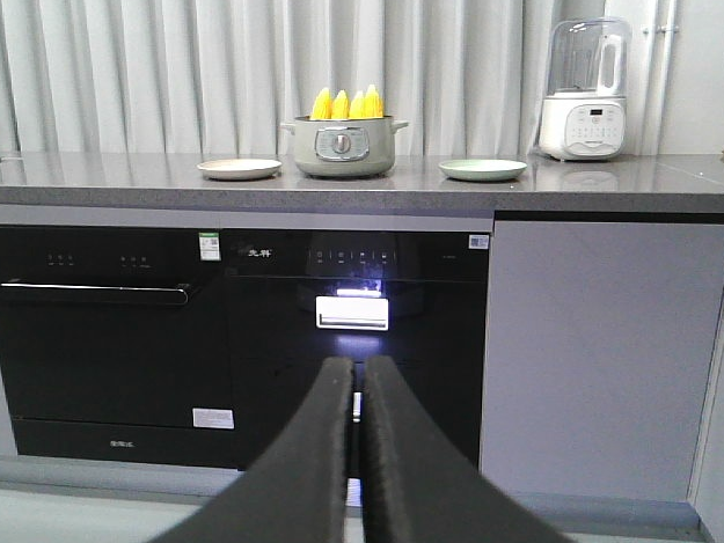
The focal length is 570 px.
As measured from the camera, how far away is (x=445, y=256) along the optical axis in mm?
1228

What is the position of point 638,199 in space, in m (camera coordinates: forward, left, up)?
(1.130, -0.540, 0.141)

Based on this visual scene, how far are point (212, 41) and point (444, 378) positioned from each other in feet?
4.030

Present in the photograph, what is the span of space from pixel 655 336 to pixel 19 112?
6.545ft

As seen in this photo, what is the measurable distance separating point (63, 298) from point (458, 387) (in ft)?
3.050

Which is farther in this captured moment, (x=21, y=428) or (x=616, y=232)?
(x=21, y=428)

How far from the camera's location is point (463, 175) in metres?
1.254

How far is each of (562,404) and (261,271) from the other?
0.735 m

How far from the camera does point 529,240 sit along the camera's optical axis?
119.0cm

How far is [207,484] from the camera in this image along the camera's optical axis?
58.89 inches

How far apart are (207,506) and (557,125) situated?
1.625m

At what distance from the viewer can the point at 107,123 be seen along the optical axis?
1.883 meters

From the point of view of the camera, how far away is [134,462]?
1491 millimetres

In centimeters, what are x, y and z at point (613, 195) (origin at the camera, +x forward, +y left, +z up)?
(113.6, -49.4, 15.1)

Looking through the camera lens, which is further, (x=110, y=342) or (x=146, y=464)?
(x=146, y=464)

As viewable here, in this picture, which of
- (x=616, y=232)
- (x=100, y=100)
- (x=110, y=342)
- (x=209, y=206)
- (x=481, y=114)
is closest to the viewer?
(x=616, y=232)

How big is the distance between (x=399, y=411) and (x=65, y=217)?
1384 mm

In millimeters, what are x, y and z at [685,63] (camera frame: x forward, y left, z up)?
(1616, -906, 586)

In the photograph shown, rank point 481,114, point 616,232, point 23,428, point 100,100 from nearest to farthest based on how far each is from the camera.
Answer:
point 616,232, point 23,428, point 481,114, point 100,100

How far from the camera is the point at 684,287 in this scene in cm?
118.2

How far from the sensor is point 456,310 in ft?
4.146

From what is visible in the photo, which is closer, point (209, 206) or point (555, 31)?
point (209, 206)

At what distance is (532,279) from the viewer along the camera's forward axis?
121.6 centimetres
